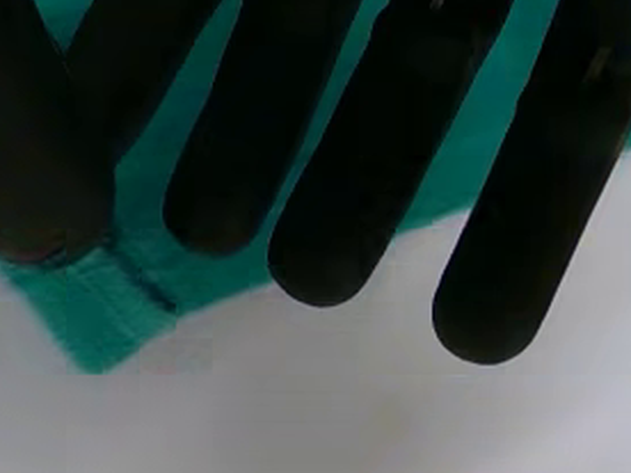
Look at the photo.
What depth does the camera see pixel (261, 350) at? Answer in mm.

210mm

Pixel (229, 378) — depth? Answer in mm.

208mm

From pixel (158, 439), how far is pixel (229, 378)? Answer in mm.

22mm

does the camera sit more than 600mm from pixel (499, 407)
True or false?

false

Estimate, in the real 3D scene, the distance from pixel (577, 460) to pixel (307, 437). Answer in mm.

76mm

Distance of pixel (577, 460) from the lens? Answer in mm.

240mm

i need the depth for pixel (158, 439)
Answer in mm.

201mm

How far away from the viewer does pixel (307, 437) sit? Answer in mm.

212mm

